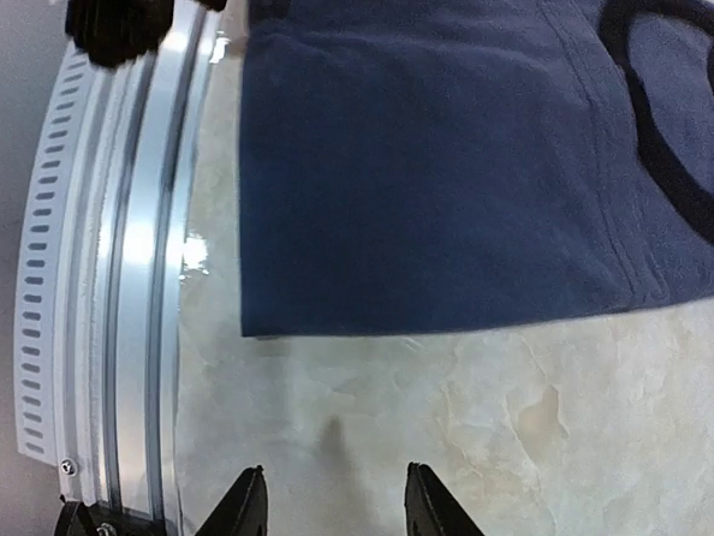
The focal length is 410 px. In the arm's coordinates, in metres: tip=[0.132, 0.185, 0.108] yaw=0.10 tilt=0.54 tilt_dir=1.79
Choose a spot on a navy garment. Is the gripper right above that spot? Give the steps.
Navy garment: pixel (445, 177)
Going straight down, the gripper lands at: (350, 405)
Error right in the image ≈ 0.051 m
Error up in the image ≈ 0.111 m
Image right, in the arm's axes = (cos(yaw), sin(yaw)) = (cos(0.10), sin(0.10)) = (0.995, 0.100)
Image up, in the arm's axes = (-sin(yaw), cos(yaw)) = (-0.100, 0.995)
Move = error right × image right + error up × image up = 0.051 × (0.995, 0.100) + 0.111 × (-0.100, 0.995) = (0.040, 0.116) m
New position = tip + move = (0.132, 0.185) + (0.040, 0.116) = (0.172, 0.301) m
Length of the move = √(0.040² + 0.116²) = 0.123 m
Lined up (within 0.02 m)? 0.123 ≥ 0.02, so no
